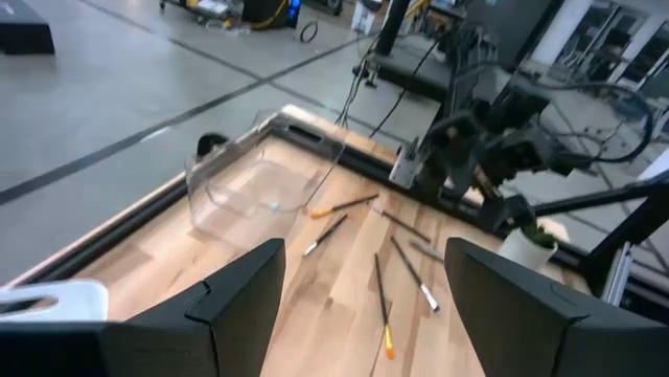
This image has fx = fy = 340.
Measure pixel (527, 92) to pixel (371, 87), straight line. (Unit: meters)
0.72 meters
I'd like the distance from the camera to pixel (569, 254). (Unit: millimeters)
689 millimeters
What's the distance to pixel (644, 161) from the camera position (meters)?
4.01 meters
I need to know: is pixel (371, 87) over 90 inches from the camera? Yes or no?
no
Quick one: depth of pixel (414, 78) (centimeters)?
99 centimeters
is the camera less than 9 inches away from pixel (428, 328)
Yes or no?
no
